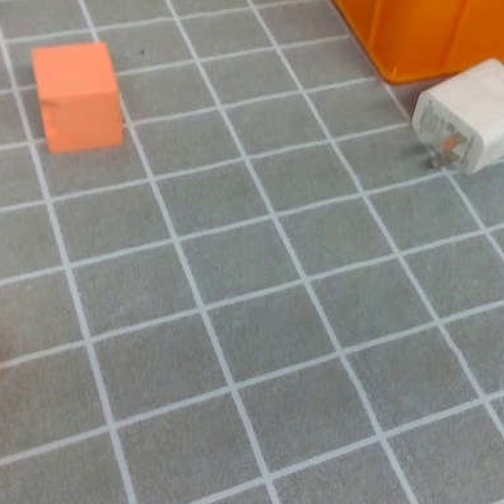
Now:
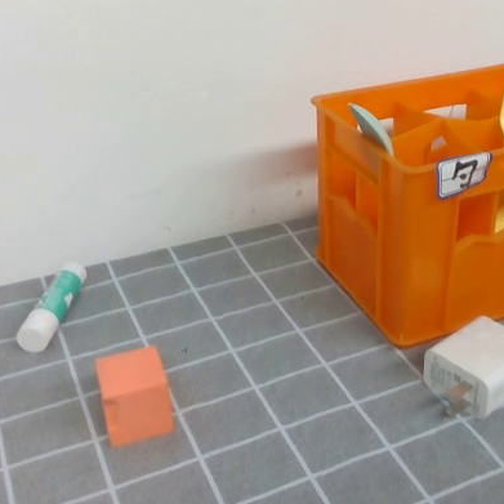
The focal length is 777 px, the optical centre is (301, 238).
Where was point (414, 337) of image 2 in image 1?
[409, 72]
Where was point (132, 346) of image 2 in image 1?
[78, 37]
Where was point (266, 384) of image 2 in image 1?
[232, 106]
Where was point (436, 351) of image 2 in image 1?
[433, 94]
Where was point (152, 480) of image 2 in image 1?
[95, 197]
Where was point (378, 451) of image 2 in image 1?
[350, 197]
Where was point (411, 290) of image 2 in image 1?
[417, 17]
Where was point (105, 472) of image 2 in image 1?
[41, 180]
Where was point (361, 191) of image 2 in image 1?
out of view
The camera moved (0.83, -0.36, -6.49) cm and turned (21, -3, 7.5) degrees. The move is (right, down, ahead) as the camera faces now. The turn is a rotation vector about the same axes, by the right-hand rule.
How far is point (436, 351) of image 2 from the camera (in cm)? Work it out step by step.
In image 1: (433, 94)
Lens distortion: small
With the camera's turn undone = (433, 94) rotated by (-21, 3, -7.5) degrees = (474, 362)
Parallax in x = 474 - 436 = 38 px
Pixels from centre = 474 - 301 = 173 px
Depth = (focal length * move right - pixels from centre * move ahead) / parallax = (777 * 0.83 - 173 * (-6.49)) / 38 = (644.91 - (-1122.77)) / 38 = 1767.68 / 38 = 46.5 cm
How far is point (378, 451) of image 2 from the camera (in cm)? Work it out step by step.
In image 1: (350, 197)
Lens distortion: small
With the camera's turn undone = (350, 197) rotated by (-21, 3, -7.5) degrees = (408, 480)
Parallax in x = 408 - 378 = 30 px
Pixels from centre = 408 - 301 = 107 px
Depth = (focal length * move right - pixels from centre * move ahead) / parallax = (777 * 0.83 - 107 * (-6.49)) / 30 = (644.91 - (-694.43)) / 30 = 1339.34 / 30 = 44.6 cm
